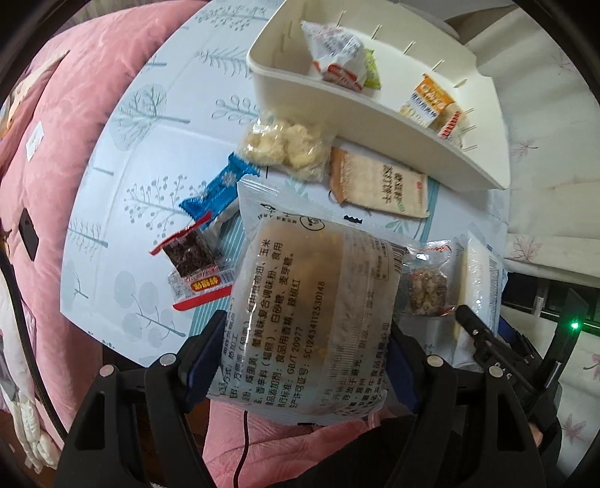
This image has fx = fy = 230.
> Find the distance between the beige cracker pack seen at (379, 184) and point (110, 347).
39.1 centimeters
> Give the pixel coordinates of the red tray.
not in this picture
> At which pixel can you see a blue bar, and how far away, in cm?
(218, 188), 20.6 centimeters
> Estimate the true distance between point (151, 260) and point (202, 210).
8.6 centimeters
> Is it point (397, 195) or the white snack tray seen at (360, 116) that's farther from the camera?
point (397, 195)
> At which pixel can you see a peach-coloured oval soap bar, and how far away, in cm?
can't see any peach-coloured oval soap bar
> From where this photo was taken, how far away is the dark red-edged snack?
20.8 centimeters
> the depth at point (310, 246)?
9.4 centimeters
